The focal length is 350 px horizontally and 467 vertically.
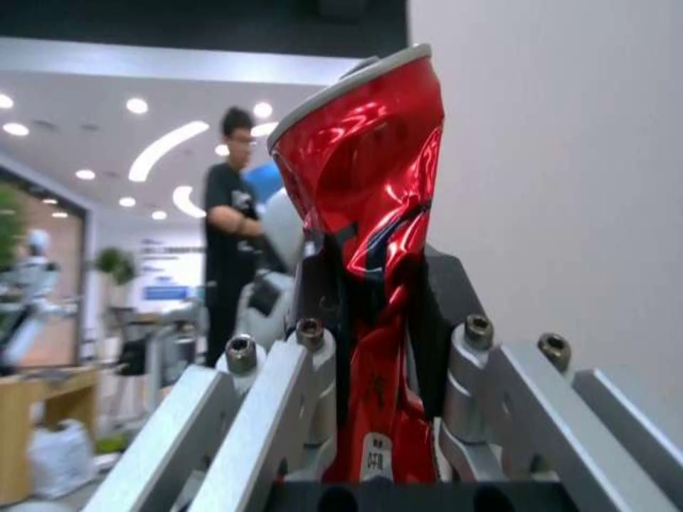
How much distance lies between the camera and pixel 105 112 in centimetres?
424.1

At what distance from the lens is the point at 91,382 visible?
2.26 m

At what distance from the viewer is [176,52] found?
3.91 meters

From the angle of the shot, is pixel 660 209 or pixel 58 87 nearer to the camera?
pixel 660 209

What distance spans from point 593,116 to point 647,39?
0.424 feet

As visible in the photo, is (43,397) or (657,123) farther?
(43,397)

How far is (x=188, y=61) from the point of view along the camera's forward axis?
391.1 centimetres

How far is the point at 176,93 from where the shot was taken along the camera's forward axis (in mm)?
4092

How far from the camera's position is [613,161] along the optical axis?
0.66m

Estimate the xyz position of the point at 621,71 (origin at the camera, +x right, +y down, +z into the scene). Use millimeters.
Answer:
(512, -254, 640)

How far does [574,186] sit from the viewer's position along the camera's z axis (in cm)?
76.1

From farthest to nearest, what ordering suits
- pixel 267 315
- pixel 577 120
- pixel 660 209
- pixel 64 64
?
pixel 64 64 > pixel 267 315 > pixel 577 120 > pixel 660 209

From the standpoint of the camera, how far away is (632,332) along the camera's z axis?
0.64 meters

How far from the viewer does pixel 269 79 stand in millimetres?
4021

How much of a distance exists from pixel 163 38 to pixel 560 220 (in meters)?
4.30

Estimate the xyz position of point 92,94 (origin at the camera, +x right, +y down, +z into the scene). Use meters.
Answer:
(-2.939, -1.399, 3.980)

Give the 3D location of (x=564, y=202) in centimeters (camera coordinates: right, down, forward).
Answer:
(50.6, -9.0, 79.4)

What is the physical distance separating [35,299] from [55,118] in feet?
7.21

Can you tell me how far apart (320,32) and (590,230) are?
389.2 cm

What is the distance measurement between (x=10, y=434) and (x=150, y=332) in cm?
102.4

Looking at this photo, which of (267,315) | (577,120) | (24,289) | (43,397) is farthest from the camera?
(24,289)

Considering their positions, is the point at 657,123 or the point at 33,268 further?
the point at 33,268

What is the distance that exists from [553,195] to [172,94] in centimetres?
434.7
